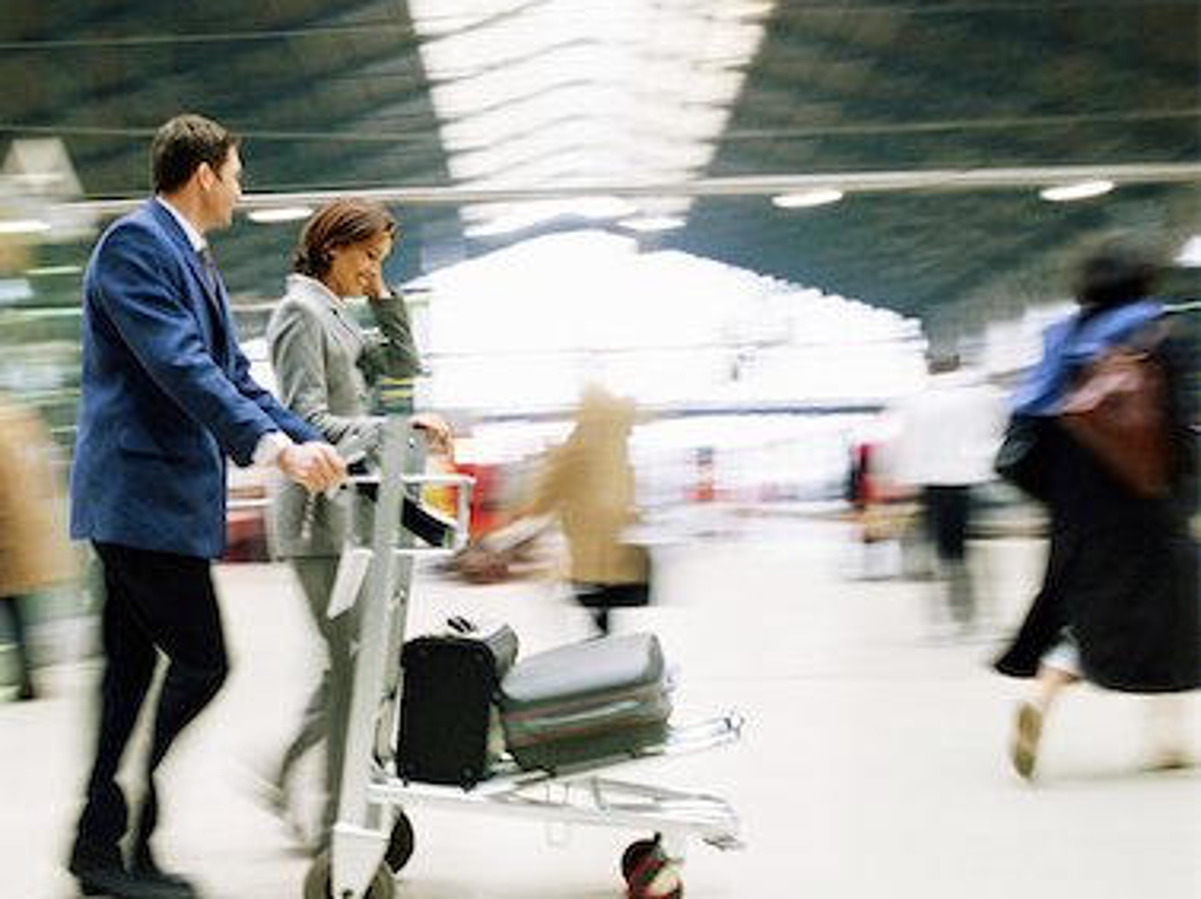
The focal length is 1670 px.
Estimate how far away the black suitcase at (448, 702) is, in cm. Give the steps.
Edge pixels: (456, 617), (456, 787)
Actual size ≈ 31.5 cm
Size in pixels = 787 - 617 = 170 px
Depth = focal length * actual size / size in pixels = 1670 * 31.5 / 170 = 309.4 cm
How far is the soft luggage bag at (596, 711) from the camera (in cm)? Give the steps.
Edge pixels: (499, 722), (671, 684)
Actual size ≈ 32.0 cm
Size in pixels = sqrt((671 - 499)^2 + (722 - 684)^2) = 176 px
Depth = focal length * actual size / size in pixels = 1670 * 32.0 / 176 = 303.6 cm
